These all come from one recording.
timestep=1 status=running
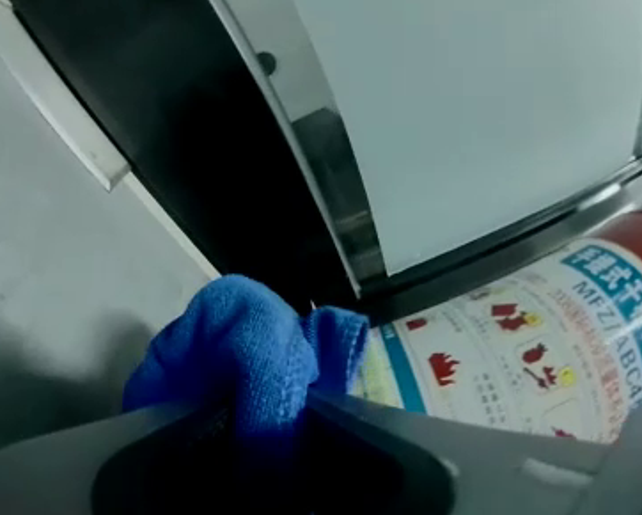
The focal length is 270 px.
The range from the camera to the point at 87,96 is 17.8 cm.
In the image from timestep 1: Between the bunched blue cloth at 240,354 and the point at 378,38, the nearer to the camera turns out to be the bunched blue cloth at 240,354.
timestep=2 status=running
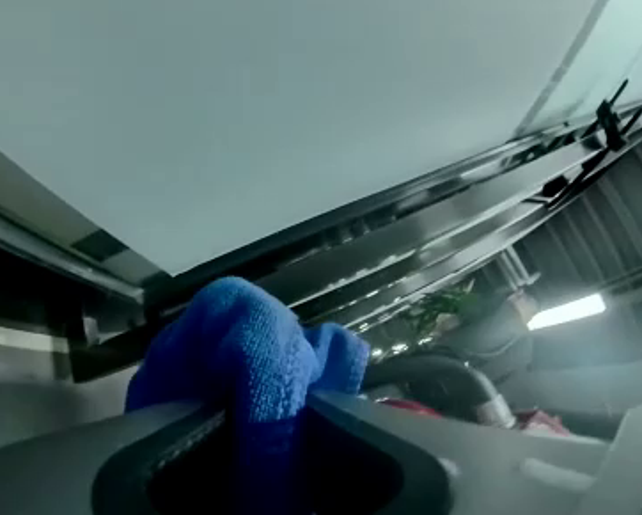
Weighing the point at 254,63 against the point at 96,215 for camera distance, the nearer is the point at 254,63.
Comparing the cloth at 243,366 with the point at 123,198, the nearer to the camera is the cloth at 243,366.
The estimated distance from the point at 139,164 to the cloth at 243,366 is 15.5 cm.
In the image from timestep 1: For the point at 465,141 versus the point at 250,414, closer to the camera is the point at 250,414.
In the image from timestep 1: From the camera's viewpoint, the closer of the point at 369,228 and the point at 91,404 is the point at 91,404.
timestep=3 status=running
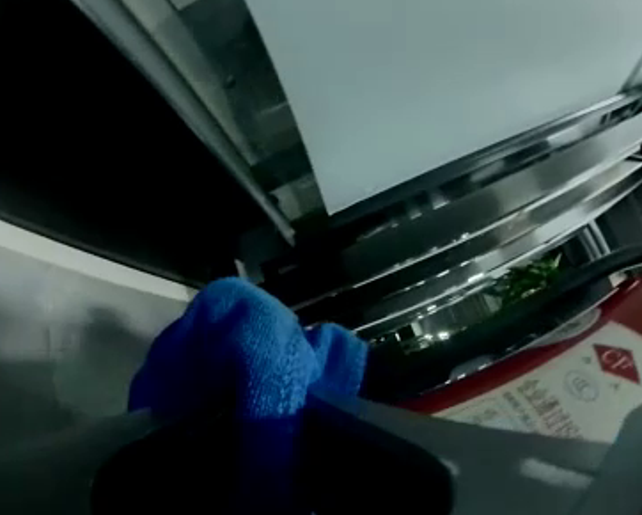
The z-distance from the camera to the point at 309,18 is 12.4 cm.
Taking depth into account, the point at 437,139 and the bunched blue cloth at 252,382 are 29.0 cm apart.
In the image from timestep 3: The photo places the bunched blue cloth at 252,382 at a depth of 7.9 cm.
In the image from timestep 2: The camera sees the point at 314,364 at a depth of 9.9 cm.
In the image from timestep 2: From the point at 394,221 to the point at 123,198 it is 30.3 cm.
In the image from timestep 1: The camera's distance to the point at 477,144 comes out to 30.3 cm.
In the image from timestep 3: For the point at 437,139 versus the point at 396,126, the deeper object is the point at 437,139.
